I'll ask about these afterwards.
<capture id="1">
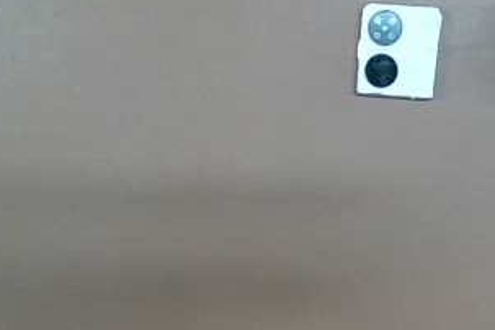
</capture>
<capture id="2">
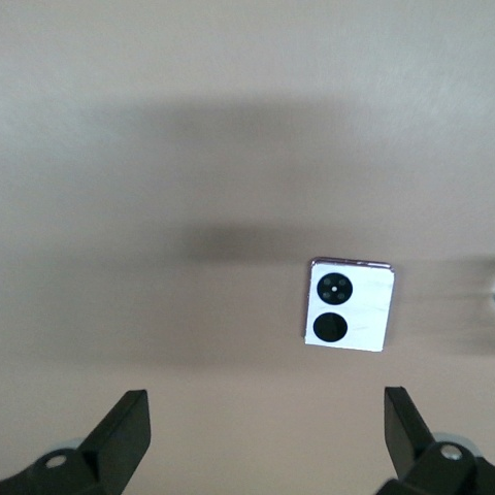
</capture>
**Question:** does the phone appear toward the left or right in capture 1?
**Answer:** right

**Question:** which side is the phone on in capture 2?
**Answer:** right

